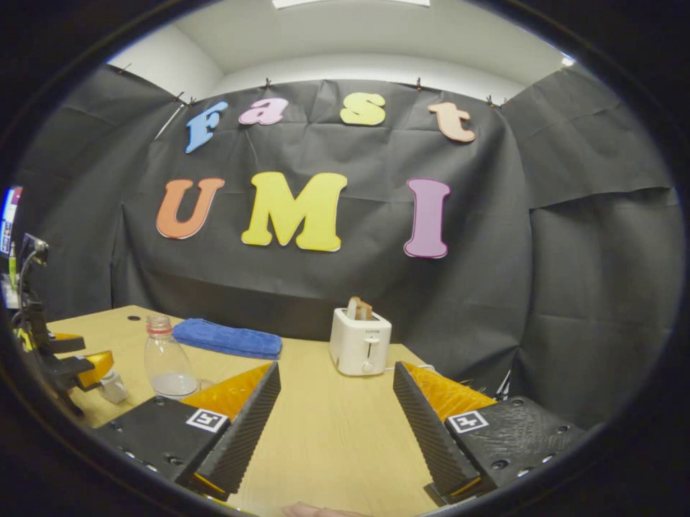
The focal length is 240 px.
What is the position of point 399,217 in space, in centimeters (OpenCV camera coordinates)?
(17.6, -15.2, 72.6)

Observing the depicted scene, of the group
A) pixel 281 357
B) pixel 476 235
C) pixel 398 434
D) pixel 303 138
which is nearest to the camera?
pixel 398 434

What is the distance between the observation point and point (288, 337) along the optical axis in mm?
760

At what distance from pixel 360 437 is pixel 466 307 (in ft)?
1.856

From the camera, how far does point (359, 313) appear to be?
594 millimetres

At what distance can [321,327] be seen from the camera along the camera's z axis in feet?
2.471

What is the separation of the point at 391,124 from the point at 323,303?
33.14 inches

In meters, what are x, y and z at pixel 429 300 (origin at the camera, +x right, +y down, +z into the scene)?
(0.280, 0.156, 0.720)

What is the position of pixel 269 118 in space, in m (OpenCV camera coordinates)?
(-0.344, -0.746, 0.853)

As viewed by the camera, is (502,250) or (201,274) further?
(201,274)

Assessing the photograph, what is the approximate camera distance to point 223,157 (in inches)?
32.90

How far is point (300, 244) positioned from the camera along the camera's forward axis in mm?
759

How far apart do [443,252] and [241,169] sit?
2.748 ft

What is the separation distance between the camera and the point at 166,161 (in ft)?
2.852

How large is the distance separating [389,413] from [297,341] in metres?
0.476

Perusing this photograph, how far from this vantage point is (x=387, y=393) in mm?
423

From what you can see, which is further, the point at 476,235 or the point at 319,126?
the point at 319,126

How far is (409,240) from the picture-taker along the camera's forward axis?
71.1cm

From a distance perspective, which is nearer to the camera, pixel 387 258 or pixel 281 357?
pixel 281 357

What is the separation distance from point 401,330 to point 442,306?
0.169 meters

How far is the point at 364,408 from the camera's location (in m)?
0.360

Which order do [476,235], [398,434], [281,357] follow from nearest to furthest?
1. [398,434]
2. [281,357]
3. [476,235]

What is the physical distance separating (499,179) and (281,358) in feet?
3.213
